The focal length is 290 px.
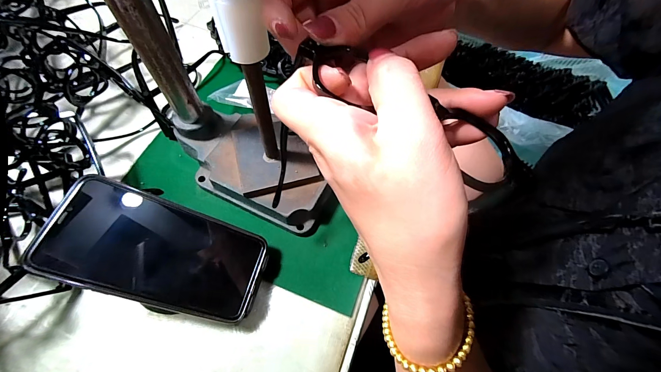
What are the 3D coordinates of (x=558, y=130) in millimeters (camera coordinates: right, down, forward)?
(399, -97, 499)

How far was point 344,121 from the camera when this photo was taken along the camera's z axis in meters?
0.122

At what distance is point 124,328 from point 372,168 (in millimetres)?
283

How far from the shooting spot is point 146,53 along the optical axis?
0.758ft

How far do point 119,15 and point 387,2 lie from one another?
0.624ft

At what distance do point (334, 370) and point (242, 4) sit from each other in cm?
28.4

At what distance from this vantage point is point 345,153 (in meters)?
0.118

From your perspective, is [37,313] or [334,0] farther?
[37,313]

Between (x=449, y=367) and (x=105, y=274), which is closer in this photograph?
(x=449, y=367)

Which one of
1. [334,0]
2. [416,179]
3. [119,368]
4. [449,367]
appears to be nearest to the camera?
[416,179]

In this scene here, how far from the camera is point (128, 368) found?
0.244 m

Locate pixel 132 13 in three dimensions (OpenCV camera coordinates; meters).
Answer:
(-0.141, -0.124, 0.204)

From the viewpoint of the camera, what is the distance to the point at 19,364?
241mm

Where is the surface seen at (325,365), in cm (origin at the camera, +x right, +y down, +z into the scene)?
(-0.4, 16.0, 25.3)

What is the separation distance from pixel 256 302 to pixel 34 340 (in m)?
0.193

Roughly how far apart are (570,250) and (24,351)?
17.56 inches

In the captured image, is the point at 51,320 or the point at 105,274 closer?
the point at 105,274

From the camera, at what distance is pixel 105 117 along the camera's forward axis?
36.6 centimetres

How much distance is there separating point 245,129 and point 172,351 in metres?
0.223

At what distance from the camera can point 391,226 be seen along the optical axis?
0.118 m

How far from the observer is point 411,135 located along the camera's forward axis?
0.370ft

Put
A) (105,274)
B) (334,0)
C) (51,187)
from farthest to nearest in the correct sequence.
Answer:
1. (51,187)
2. (105,274)
3. (334,0)

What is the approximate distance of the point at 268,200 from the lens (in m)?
0.289
